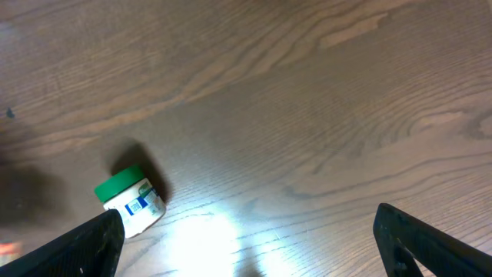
How far are the pincers' tips from the jar seen at (127, 193)?
roughly 27.6 cm
